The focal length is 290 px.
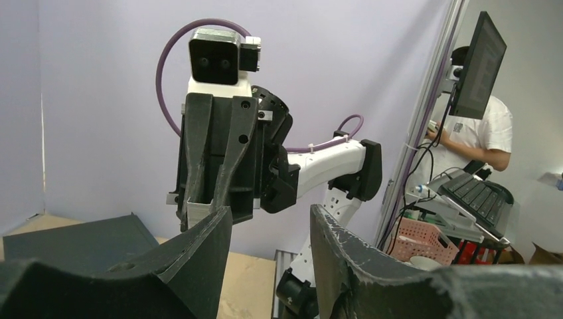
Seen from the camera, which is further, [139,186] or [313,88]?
[139,186]

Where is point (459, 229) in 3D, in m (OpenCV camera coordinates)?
(0.805, 0.311, 1.308)

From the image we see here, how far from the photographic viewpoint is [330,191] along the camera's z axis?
0.561 m

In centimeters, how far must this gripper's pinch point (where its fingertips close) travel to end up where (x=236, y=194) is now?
8.3

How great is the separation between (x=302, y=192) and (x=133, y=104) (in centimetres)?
60.8

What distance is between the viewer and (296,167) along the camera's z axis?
0.390 meters

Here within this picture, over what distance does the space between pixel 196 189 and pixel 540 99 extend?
7.794ft

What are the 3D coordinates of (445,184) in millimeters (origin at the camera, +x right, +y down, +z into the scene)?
(362, 50, 644)

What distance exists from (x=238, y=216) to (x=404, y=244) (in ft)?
2.967

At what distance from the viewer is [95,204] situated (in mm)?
864

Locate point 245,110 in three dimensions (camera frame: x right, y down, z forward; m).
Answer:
(-0.033, -0.042, 0.232)

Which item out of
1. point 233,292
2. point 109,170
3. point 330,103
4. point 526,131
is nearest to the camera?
point 233,292

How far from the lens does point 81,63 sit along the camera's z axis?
751 millimetres

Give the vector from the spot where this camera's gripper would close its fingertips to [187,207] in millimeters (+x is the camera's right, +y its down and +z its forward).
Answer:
(-50, 1, 19)

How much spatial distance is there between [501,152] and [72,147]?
1.756 meters

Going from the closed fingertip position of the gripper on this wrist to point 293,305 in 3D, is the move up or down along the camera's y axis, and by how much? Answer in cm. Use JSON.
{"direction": "down", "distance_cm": 25.3}

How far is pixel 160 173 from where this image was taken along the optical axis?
831 millimetres

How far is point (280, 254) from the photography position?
2.911 ft

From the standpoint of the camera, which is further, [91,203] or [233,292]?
[91,203]

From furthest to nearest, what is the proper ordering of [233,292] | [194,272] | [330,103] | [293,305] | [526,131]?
[526,131] > [330,103] > [233,292] > [293,305] > [194,272]

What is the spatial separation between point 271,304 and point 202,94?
0.615 m

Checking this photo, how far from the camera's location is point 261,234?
0.885 m

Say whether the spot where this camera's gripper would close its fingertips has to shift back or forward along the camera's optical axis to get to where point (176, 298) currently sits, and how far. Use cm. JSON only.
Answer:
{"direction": "back", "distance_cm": 7.8}

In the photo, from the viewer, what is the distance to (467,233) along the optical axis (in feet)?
4.326

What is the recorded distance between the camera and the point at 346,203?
1.780 ft

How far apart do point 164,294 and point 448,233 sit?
1.475 m
